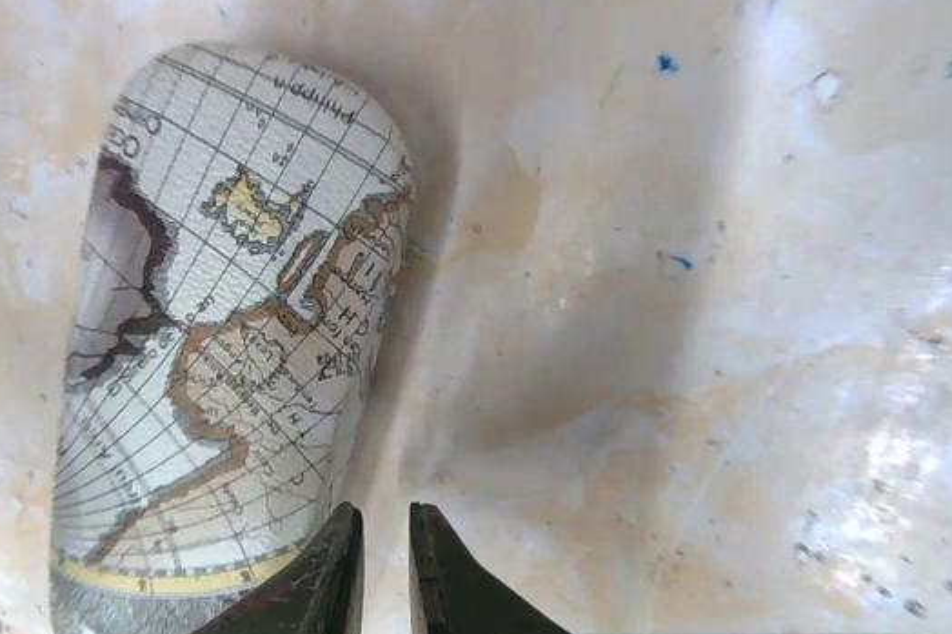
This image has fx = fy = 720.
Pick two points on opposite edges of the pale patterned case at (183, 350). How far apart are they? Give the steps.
True size: about 5.9 cm
Edges: (73, 334), (368, 378)
Size in the image = sqrt((368 - 73)^2 + (378 - 334)^2) = 298 px
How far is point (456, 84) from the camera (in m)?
0.139
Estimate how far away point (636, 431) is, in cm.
14.2
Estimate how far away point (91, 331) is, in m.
0.138
